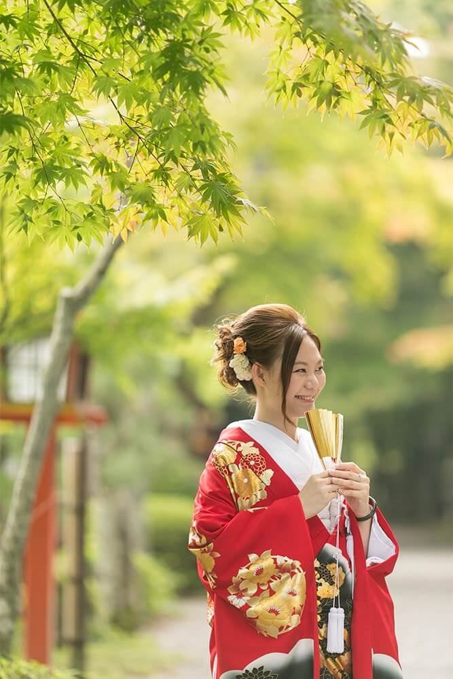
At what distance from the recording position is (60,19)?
640 centimetres

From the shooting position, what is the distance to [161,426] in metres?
36.1

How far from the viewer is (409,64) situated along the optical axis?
6242mm

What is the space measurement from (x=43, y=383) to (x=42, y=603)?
362 centimetres

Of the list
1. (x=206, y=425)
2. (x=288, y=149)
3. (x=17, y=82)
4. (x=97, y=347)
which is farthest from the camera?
(x=206, y=425)

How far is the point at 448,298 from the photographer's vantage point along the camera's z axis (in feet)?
155

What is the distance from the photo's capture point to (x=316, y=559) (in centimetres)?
681

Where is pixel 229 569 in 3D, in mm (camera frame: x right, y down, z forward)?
(9, 722, 6469)

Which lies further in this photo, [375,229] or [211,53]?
[375,229]

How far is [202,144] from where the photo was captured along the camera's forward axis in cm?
603

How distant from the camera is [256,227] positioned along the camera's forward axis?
27.4 meters

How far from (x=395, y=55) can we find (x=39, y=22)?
121 centimetres

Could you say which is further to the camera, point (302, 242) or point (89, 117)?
point (302, 242)

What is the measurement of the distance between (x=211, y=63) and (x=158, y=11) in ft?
0.71

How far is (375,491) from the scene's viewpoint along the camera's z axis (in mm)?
70250

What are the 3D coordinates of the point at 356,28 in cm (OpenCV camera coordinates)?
(37, -87, 580)

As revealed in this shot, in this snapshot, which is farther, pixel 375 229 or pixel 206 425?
pixel 206 425

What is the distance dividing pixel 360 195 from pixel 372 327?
17032 mm

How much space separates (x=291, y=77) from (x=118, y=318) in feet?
26.3

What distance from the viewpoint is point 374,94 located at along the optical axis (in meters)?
6.55

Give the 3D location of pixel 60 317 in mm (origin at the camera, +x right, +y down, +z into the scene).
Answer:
(-909, -121, 11305)

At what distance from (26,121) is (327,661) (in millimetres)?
2001

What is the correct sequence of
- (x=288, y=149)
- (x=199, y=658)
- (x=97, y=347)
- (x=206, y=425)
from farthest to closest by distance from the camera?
(x=206, y=425)
(x=288, y=149)
(x=199, y=658)
(x=97, y=347)
